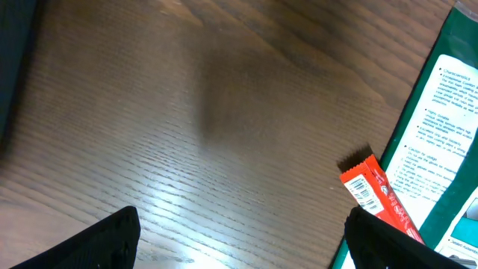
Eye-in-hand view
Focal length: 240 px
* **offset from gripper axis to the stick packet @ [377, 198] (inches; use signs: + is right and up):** 4.2, -2.2
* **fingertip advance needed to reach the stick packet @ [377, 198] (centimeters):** 7.8
